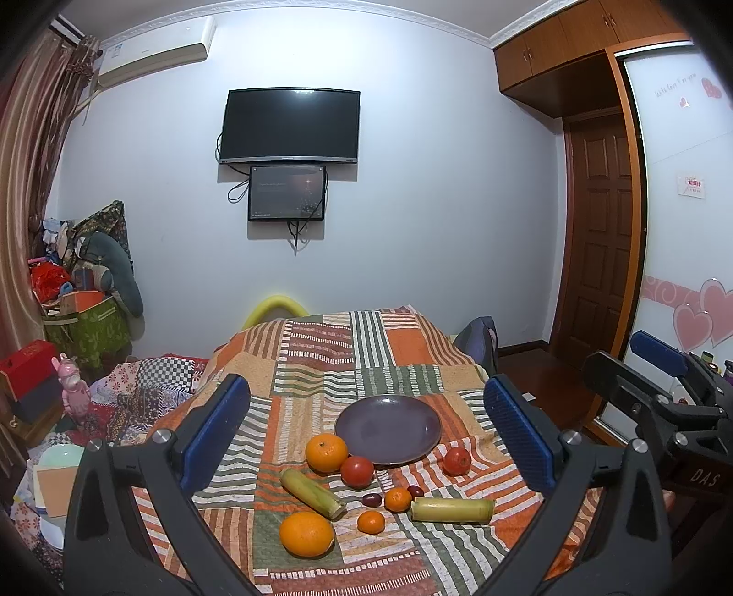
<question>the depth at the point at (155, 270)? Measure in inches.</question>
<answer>In camera coordinates, the point at (155, 270) has a depth of 49.4 inches.</answer>
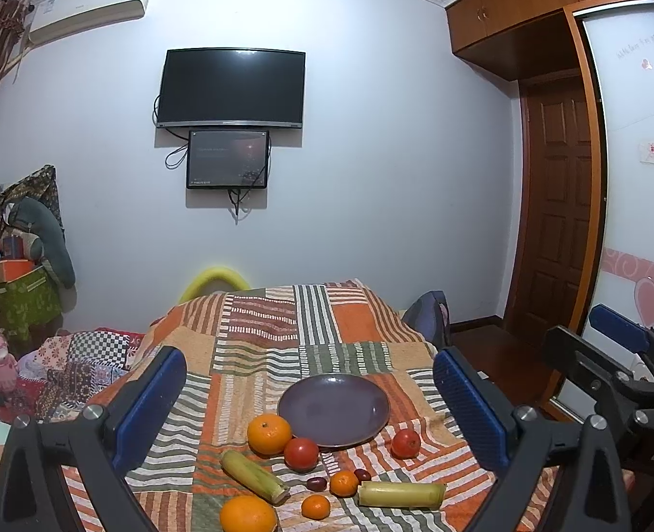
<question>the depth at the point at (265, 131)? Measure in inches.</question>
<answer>In camera coordinates, the point at (265, 131) has a depth of 51.2 inches.</answer>
